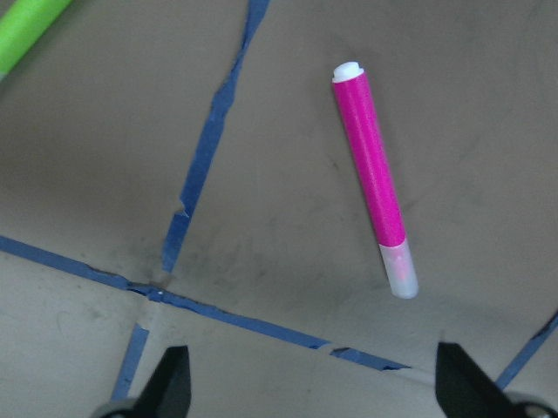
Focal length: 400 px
Right or left: which way to slide the gripper toward the pink pen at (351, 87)?
[1] left [2] right
Answer: 2
Estimate the distance between the camera and the pink pen.
[1] 4.3 inches [2] 7.4 inches
Answer: 2
I'm the arm. In my wrist camera, how far is the pink pen above or below where I'm pointing?
[1] 4.4 inches up [2] 4.4 inches down
Answer: 1
